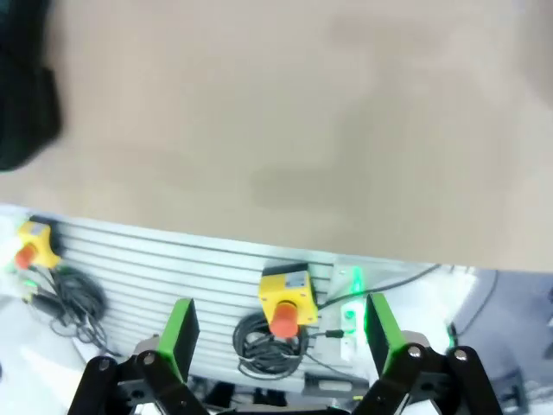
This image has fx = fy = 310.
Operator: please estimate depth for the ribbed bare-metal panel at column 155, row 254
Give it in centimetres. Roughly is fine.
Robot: About 50 cm.
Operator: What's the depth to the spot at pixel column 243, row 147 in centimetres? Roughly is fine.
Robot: Roughly 24 cm.
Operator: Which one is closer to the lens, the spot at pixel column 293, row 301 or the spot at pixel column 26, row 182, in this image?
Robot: I'd say the spot at pixel column 26, row 182.
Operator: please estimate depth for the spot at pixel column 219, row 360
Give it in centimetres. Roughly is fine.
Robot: Depth: 64 cm.
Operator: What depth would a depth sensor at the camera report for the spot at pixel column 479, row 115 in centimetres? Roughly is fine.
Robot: About 20 cm.
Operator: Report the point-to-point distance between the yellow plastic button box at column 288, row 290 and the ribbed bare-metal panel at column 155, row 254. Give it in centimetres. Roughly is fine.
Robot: Somewhere around 23 cm.
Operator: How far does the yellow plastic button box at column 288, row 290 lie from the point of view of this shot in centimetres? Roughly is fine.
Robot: The yellow plastic button box at column 288, row 290 sits about 43 cm away.
